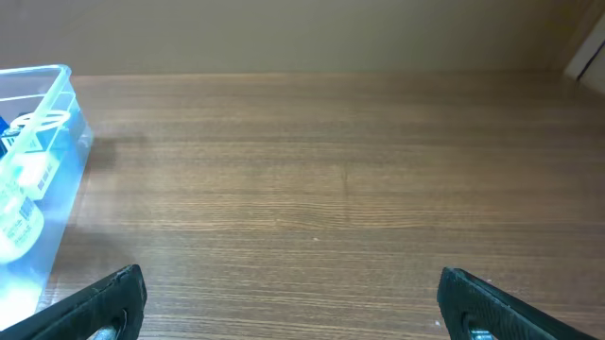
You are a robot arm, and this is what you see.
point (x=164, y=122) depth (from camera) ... 45.5 cm
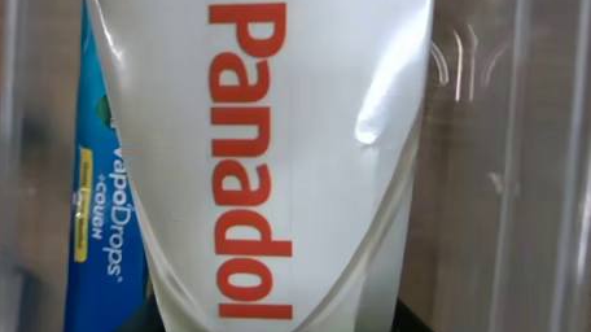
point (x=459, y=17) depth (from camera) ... 16.9 cm
